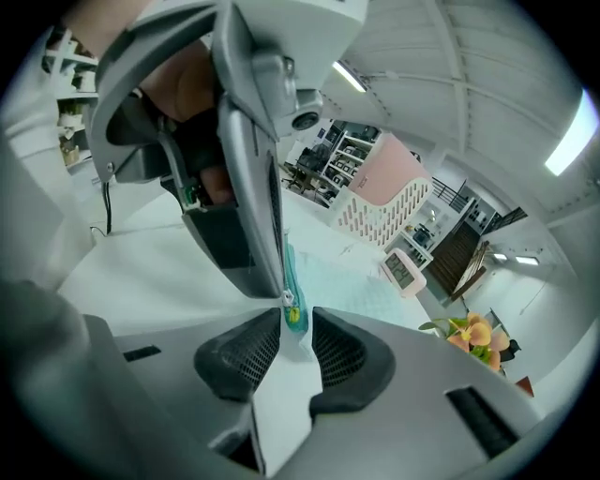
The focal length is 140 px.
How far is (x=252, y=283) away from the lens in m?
0.088

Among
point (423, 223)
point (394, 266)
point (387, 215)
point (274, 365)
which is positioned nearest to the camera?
point (274, 365)

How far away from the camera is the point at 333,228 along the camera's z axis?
0.440 metres

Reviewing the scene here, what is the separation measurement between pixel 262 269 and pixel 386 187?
0.437m

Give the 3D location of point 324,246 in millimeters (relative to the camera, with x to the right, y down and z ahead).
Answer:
(62, 20, 327)

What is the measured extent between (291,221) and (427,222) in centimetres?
504.6

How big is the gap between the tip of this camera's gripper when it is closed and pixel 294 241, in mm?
181

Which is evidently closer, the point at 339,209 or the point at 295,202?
the point at 339,209

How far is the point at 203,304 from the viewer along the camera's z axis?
116 millimetres

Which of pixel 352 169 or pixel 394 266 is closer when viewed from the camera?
pixel 394 266

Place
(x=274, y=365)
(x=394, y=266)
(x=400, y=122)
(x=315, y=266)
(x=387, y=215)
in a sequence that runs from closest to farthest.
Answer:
1. (x=274, y=365)
2. (x=315, y=266)
3. (x=394, y=266)
4. (x=387, y=215)
5. (x=400, y=122)

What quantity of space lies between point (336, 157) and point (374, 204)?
3684 millimetres

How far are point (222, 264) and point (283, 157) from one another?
563.4cm

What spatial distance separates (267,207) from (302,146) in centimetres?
568.6

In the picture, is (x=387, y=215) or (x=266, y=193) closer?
(x=266, y=193)

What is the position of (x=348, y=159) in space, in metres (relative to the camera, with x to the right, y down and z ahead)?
(1.208, -1.889, 3.086)

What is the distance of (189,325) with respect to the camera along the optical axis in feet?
0.309

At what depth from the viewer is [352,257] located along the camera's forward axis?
0.353 m

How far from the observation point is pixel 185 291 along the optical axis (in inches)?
4.50

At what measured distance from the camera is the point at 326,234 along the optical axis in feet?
1.255

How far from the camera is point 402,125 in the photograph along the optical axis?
223.6cm

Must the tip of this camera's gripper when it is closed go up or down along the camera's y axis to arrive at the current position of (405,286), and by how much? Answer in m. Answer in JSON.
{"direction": "down", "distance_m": 0.073}

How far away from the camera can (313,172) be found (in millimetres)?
3034

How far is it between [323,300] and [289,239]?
14.3cm

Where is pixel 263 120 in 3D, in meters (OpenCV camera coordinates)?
(-0.018, -0.060, 0.059)

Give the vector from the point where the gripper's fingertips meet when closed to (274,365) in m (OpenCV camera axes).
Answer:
(-0.015, 0.064, -0.003)

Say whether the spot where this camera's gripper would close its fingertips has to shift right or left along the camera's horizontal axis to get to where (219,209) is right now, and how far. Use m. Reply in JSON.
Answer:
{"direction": "left", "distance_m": 0.026}
